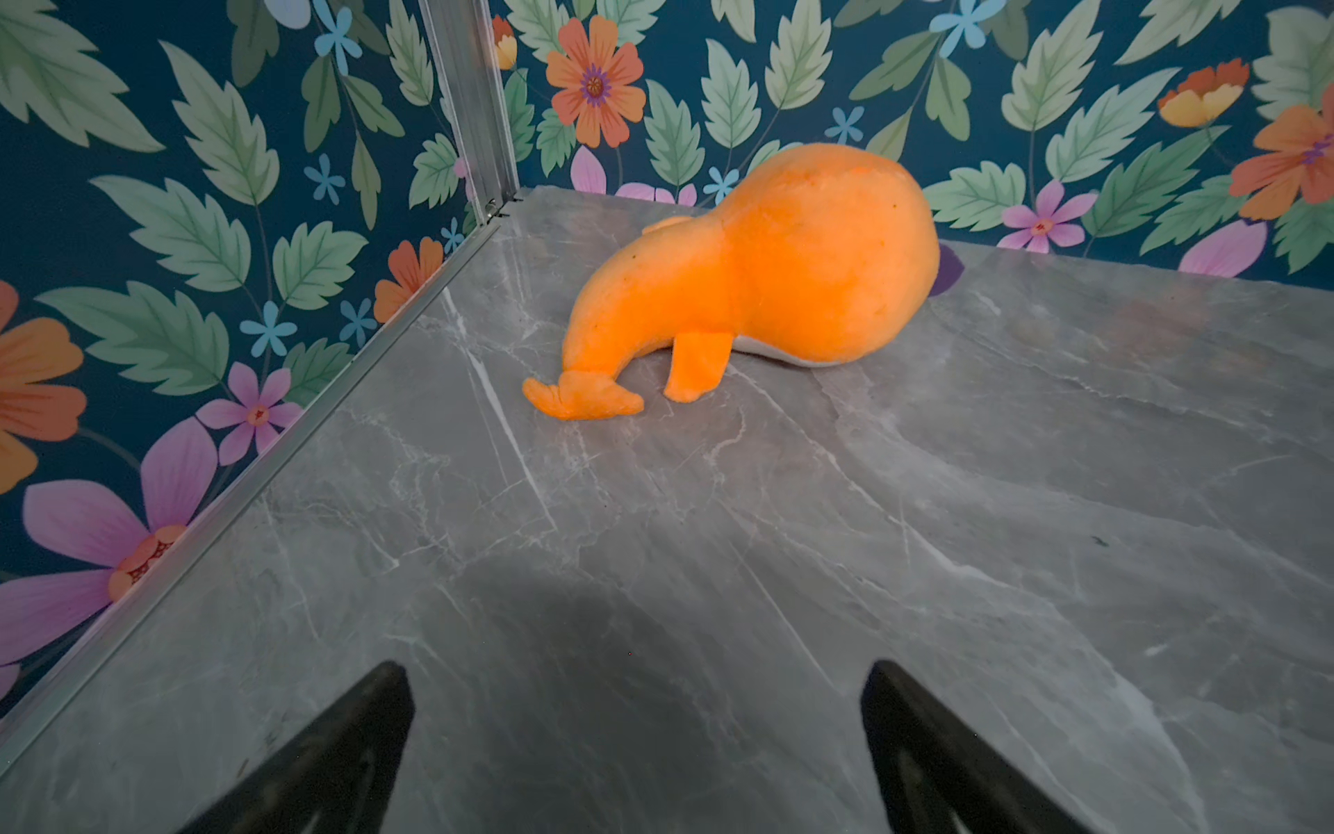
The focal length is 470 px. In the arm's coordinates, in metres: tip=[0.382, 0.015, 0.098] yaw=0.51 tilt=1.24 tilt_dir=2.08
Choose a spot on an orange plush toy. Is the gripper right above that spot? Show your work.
Orange plush toy: pixel (799, 276)
Spot straight below the gripper: (644, 772)
Error right in the image ≈ 0.073 m
Error up in the image ≈ 0.172 m
Image right, in the arm's axes = (cos(yaw), sin(yaw)) = (cos(0.51), sin(0.51)) = (0.873, 0.488)
Image up, in the arm's axes = (-sin(yaw), cos(yaw)) = (-0.488, 0.873)
Move = error right · image right + error up · image up = 0.073 · (0.873, 0.488) + 0.172 · (-0.488, 0.873) = (-0.020, 0.186) m
Target = tip + move = (0.382, 0.015) + (-0.020, 0.186) = (0.362, 0.201) m
Distance to move = √((-0.020)² + 0.186²) = 0.187 m
Lined up (within 0.02 m)? 0.187 ≥ 0.02, so no
